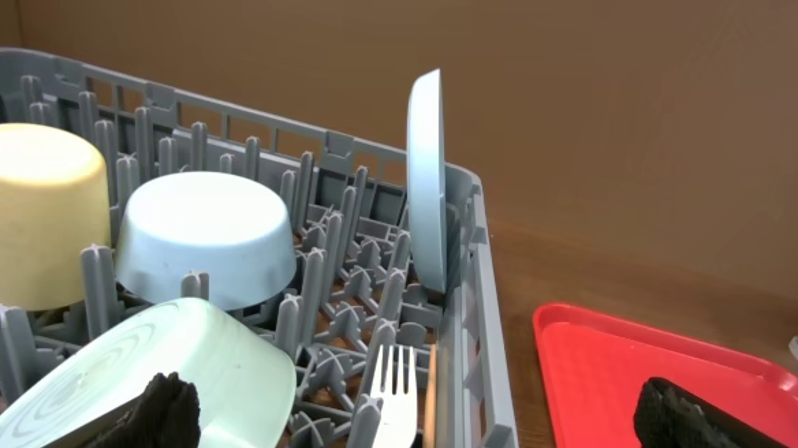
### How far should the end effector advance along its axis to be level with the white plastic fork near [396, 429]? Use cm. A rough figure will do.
8

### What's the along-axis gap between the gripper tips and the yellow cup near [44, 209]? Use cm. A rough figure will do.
14

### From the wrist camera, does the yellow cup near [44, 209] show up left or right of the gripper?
left

